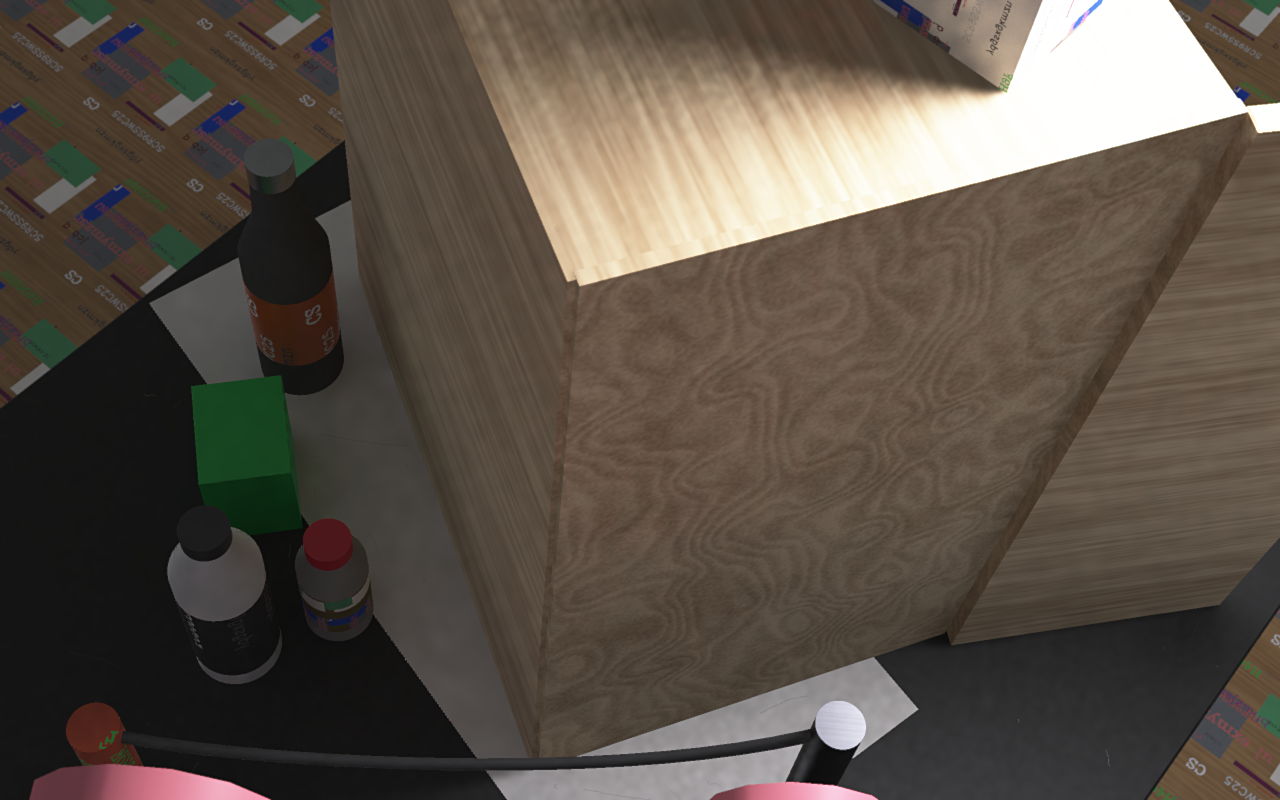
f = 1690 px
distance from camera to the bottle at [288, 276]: 109.8 centimetres
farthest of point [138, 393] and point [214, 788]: Point [138, 393]
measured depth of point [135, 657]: 110.7 centimetres
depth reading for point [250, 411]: 111.7 centimetres
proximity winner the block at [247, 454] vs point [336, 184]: The block at [247, 454]
